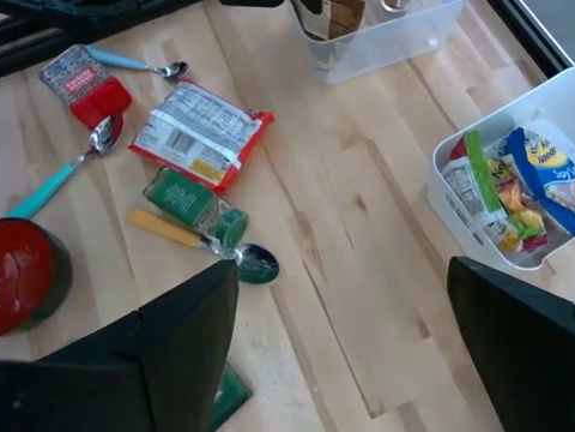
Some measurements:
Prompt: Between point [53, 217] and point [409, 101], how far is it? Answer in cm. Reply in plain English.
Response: I'd say 44.1cm.

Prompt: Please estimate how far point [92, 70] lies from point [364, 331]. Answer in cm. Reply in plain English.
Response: Around 43.2cm.

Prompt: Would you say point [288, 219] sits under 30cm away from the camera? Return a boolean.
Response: False

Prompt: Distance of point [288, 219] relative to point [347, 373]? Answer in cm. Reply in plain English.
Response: Approximately 17.1cm.

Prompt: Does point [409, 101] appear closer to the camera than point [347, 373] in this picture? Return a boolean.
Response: False

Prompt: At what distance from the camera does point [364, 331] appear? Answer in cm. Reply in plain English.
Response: 38.6cm or so.

